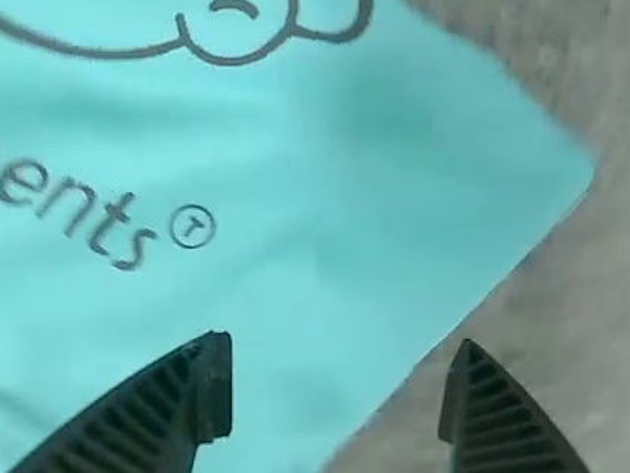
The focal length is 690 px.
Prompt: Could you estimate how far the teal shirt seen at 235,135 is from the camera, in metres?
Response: The depth is 0.193 m.

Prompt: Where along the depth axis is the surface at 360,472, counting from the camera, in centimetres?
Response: Its depth is about 21.5 cm.

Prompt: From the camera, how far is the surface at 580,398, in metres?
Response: The camera is 0.216 m from the surface at 580,398.

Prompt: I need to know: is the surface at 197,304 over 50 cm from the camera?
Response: no

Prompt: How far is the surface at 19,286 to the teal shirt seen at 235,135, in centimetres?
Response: That's roughly 7.6 cm.

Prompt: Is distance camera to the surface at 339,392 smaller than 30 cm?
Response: yes

